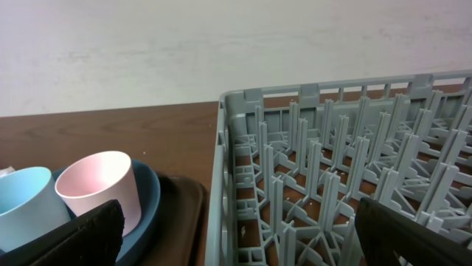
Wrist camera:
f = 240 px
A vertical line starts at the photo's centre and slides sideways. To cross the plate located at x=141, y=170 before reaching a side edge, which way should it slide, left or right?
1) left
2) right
1) left
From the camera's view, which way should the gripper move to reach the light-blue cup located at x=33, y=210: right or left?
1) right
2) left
2) left
